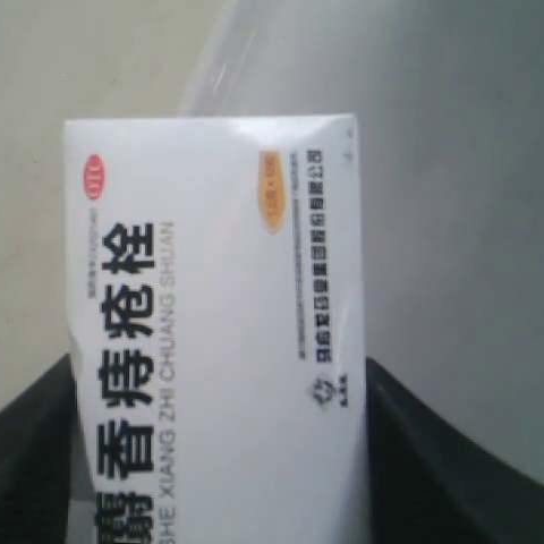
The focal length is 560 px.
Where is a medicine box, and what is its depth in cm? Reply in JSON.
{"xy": [217, 329], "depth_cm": 9.5}
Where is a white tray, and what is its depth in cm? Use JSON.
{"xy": [472, 204], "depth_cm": 17.5}
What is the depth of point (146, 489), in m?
0.069
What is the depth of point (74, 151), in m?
0.099
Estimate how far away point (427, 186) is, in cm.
17.9
